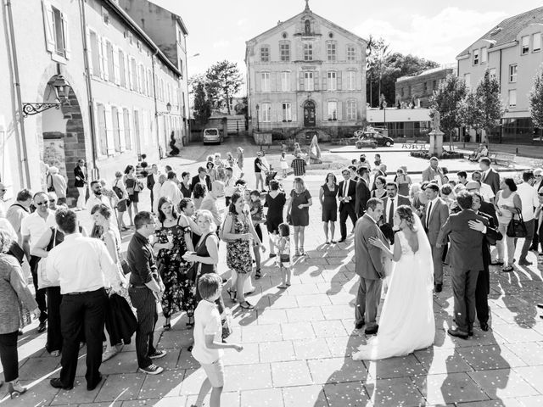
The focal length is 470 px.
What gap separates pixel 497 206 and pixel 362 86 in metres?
42.1

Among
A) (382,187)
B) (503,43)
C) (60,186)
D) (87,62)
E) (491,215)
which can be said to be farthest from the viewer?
(503,43)

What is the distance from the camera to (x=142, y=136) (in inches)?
1032

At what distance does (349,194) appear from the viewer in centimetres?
1062

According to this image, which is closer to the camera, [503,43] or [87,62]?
[87,62]

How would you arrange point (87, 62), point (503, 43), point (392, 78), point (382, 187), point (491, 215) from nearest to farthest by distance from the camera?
point (491, 215)
point (382, 187)
point (87, 62)
point (503, 43)
point (392, 78)

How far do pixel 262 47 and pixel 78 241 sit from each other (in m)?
45.3

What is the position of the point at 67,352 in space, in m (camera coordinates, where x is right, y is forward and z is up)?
(-2.20, 5.03, -1.60)

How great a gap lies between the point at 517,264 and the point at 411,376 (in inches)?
195

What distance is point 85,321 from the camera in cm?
496

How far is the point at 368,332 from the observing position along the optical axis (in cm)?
619

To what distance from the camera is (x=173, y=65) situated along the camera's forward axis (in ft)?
131

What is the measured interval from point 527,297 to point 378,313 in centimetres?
255

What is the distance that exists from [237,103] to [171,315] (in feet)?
206

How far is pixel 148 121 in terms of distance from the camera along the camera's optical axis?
28.6 metres

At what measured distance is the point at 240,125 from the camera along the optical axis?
189 feet

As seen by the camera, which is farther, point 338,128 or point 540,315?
point 338,128

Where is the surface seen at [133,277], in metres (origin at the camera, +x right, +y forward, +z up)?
(-1.52, 5.15, -0.82)

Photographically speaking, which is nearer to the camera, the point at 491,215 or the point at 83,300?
the point at 83,300

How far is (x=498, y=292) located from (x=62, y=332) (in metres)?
6.46

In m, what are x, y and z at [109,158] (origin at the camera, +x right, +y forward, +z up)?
(-6.61, 19.09, 1.86)

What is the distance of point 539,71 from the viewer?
105 ft

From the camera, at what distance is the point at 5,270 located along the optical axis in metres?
4.74
